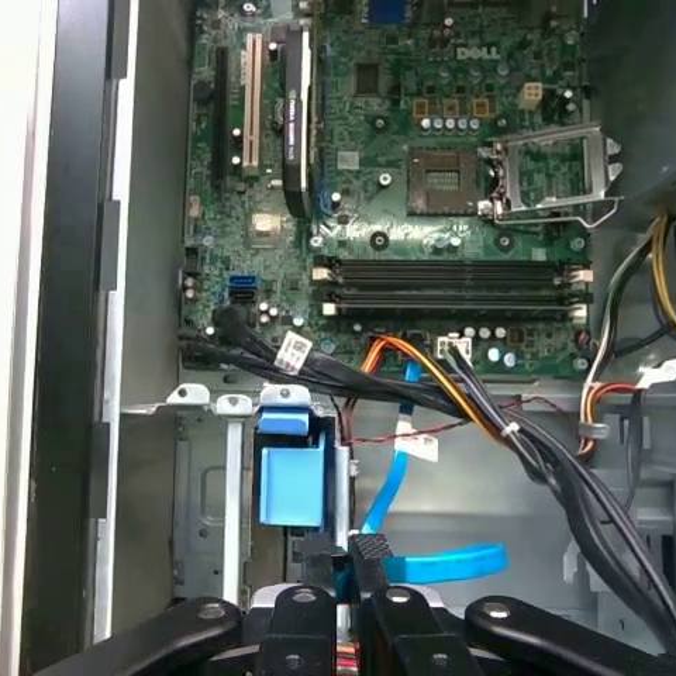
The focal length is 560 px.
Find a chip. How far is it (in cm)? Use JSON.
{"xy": [444, 189], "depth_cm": 34.0}
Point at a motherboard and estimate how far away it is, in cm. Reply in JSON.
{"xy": [354, 120], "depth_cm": 34.8}
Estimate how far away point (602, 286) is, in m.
0.338
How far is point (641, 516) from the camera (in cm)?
32.6
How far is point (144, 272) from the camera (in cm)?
26.9
